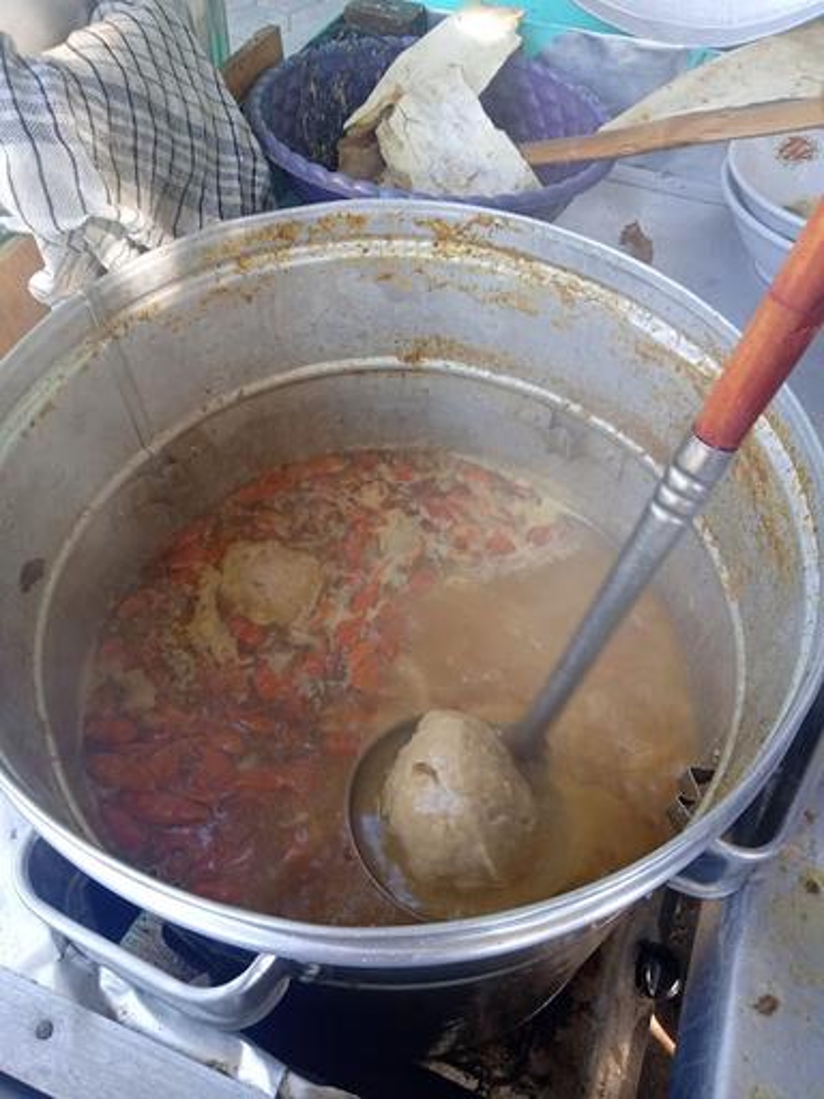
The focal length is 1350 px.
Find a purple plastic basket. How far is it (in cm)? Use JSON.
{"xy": [350, 78], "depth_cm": 94.9}
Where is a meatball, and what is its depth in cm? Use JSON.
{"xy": [460, 803], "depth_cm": 67.8}
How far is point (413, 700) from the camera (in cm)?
79.0
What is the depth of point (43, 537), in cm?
73.1
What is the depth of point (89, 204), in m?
0.714
